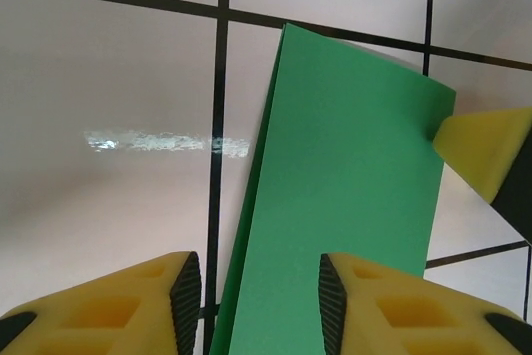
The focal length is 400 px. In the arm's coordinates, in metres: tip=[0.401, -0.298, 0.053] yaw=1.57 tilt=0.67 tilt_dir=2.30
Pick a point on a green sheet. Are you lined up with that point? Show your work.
Green sheet: pixel (348, 168)
Where the gripper would land, going straight down: (195, 226)
Offset right in the picture ~ 0.061 m
Offset up in the picture ~ 0.016 m
Picture right, in the arm's axes = (cos(yaw), sin(yaw)) = (cos(1.57), sin(1.57)) = (0.001, 1.000)
Picture up, in the arm's axes = (-sin(yaw), cos(yaw)) = (-1.000, 0.001)
Move = offset right * picture right + offset up * picture up = 0.061 * (0.001, 1.000) + 0.016 * (-1.000, 0.001) = (-0.016, 0.061) m
New position = tip + move = (0.401, -0.298) + (-0.016, 0.061) = (0.385, -0.237) m
Distance to move = sqrt((-0.016)**2 + 0.061**2) = 0.063 m
Lined up (within 0.02 m)? 0.063 >= 0.02, so no
